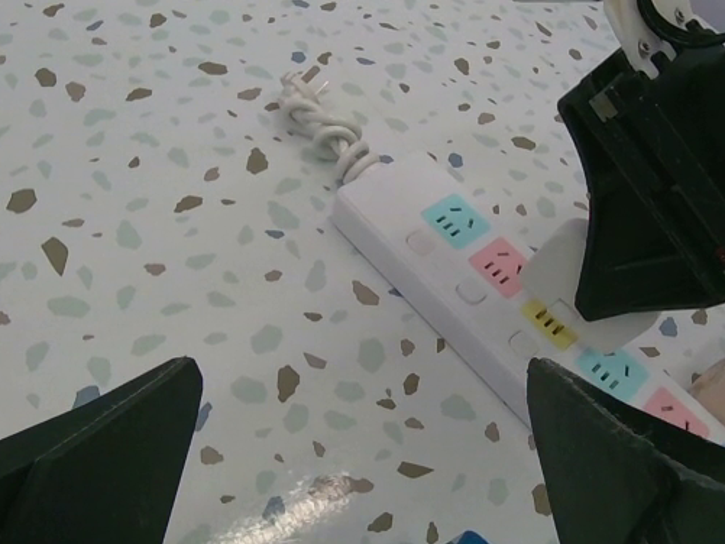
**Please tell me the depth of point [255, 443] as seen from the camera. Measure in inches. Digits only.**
10.9

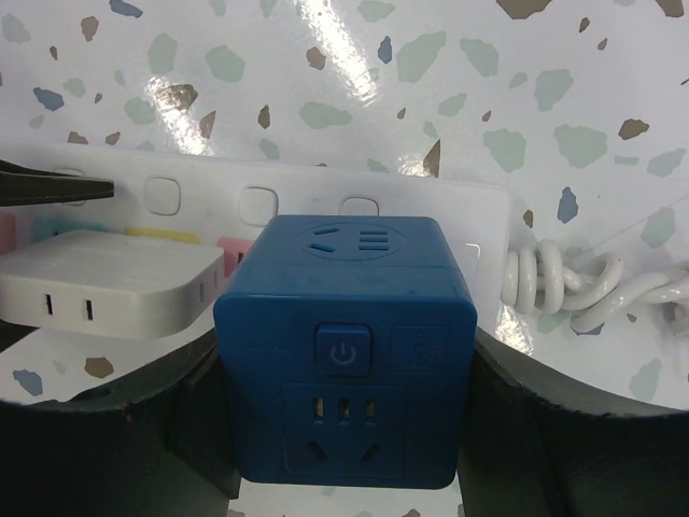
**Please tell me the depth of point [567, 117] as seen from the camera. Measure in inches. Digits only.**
7.4

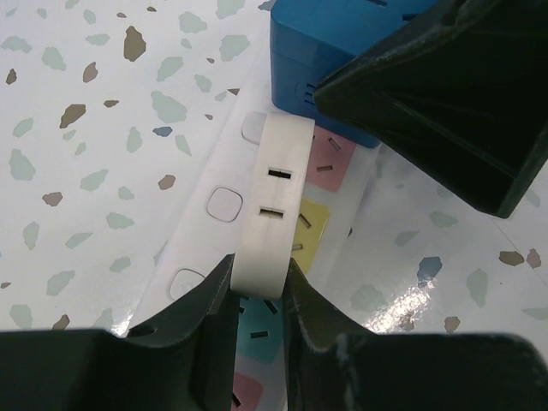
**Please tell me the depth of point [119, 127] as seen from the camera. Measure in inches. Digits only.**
7.8

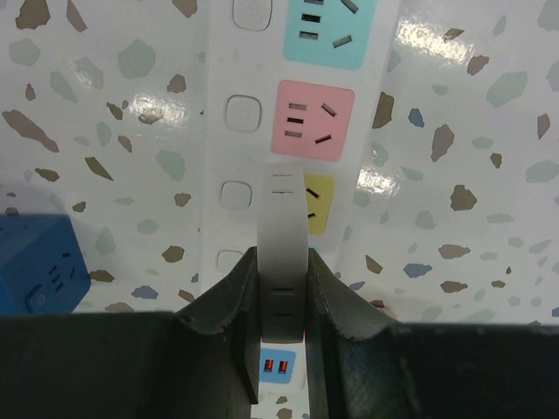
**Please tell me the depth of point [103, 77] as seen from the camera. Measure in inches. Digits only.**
6.9

